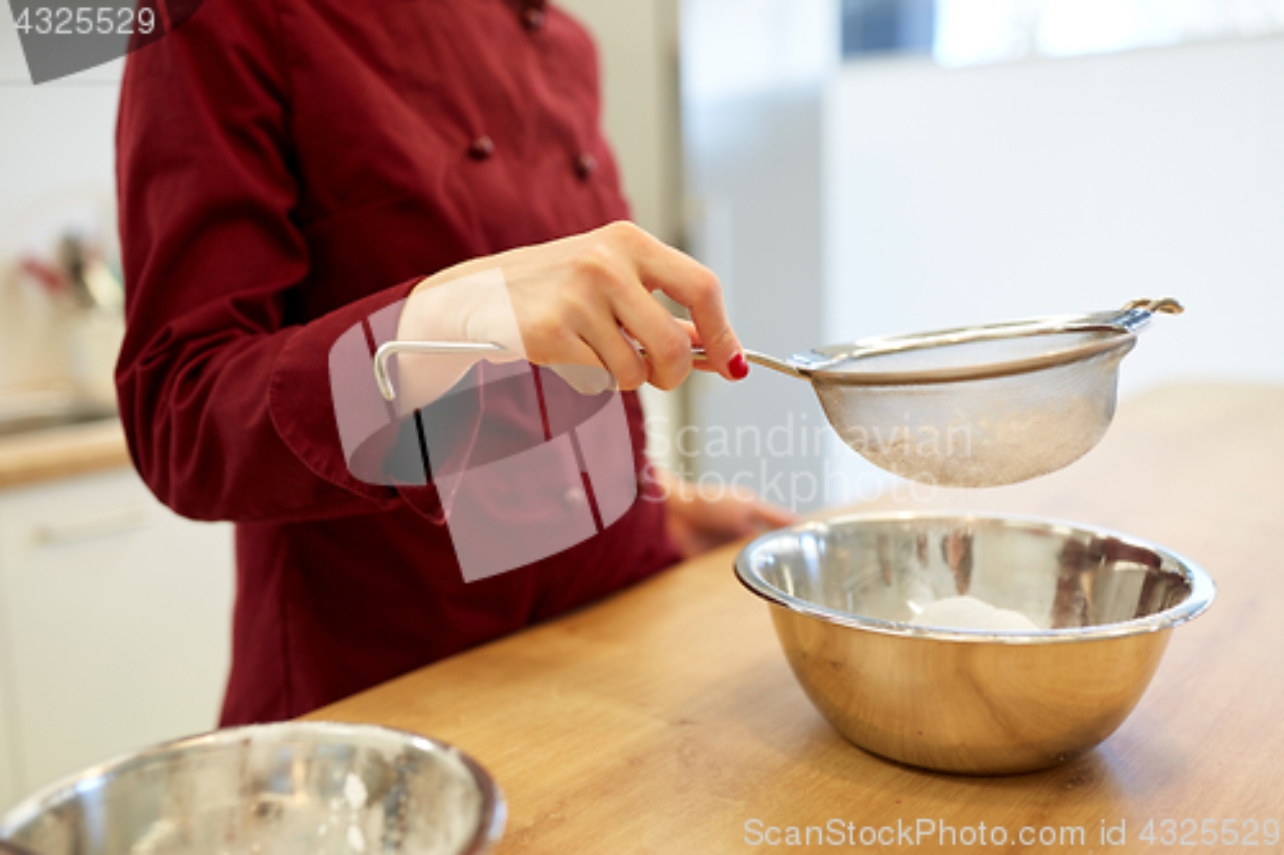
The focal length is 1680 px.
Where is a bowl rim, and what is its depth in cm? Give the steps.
Pixel: (982, 635)
Edges: (735, 573), (1213, 599)
Size in the image = √((1213 − 735)² + (599 − 573)²) = 479 px
Actual size ≈ 22.2 cm
Distance = focal length × actual size / size in the image = 1680 × 22.2 / 479 = 77.9 cm
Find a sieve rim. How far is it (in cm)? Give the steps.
Pixel: (969, 371)
Edges: (802, 371), (1136, 340)
Size in the image = √((1136 − 802)² + (371 − 340)²) = 335 px
Actual size ≈ 17.3 cm
Distance = focal length × actual size / size in the image = 1680 × 17.3 / 335 = 86.8 cm
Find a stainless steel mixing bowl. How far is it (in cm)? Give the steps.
Pixel: (971, 668)
Edges: (776, 622), (1167, 643)
Size in the image = √((1167 − 776)² + (643 − 622)²) = 392 px
Actual size ≈ 18.6 cm
Distance = focal length × actual size / size in the image = 1680 × 18.6 / 392 = 79.7 cm
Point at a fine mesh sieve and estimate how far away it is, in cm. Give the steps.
Pixel: (954, 391)
Edges: (383, 391), (1115, 391)
Size in the image = 1115 − 383 = 732 px
Actual size ≈ 38.3 cm
Distance = focal length × actual size / size in the image = 1680 × 38.3 / 732 = 87.9 cm
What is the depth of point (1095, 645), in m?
0.754
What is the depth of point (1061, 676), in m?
0.758
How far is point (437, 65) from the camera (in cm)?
102.5
